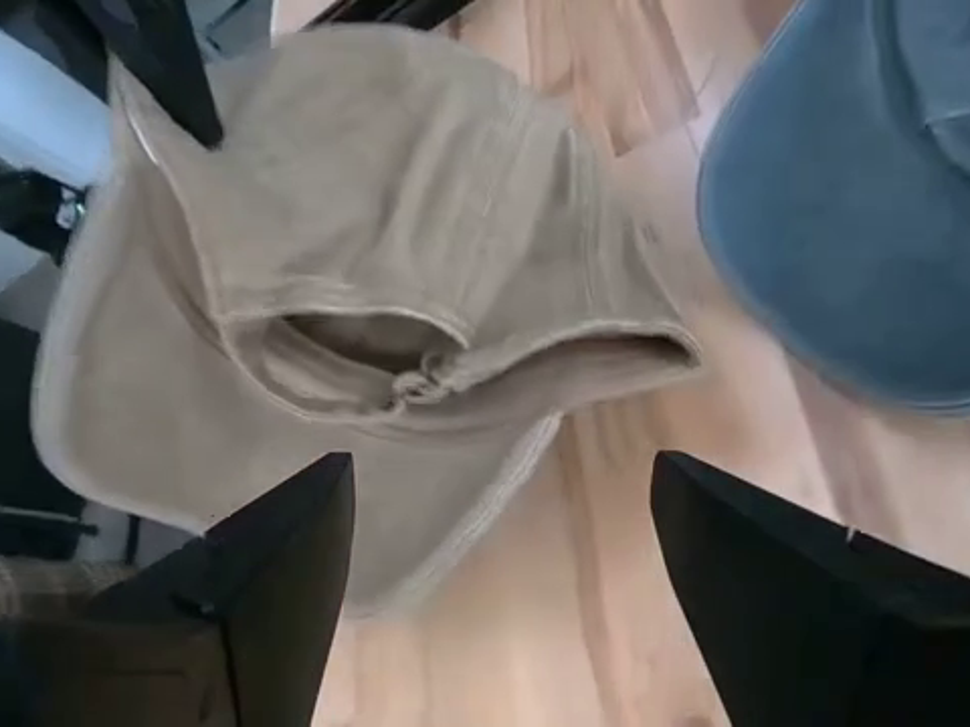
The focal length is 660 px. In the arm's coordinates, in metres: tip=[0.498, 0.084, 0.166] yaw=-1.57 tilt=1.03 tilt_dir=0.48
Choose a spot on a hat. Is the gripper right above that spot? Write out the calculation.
Hat: at (896, 164)
Where the gripper would land: (770, 602)
Gap right in the picture ≈ 0.079 m
Gap up in the picture ≈ 0.140 m
Picture right, in the arm's axes = (cos(yaw), sin(yaw)) = (cos(-1.57), sin(-1.57)) = (0.001, -1.000)
Picture up, in the arm's axes = (-sin(yaw), cos(yaw)) = (1.000, 0.001)
Move = gap right × picture right + gap up × picture up = 0.079 × (0.001, -1.000) + 0.140 × (1.000, 0.001) = (0.140, -0.079) m
Goal = tip + move = (0.498, 0.084) + (0.140, -0.079) = (0.638, 0.005) m
Length of the move = √(0.140² + (-0.079)²) = 0.161 m
Lined up (within 0.02 m)? 0.161 ≥ 0.02, so no
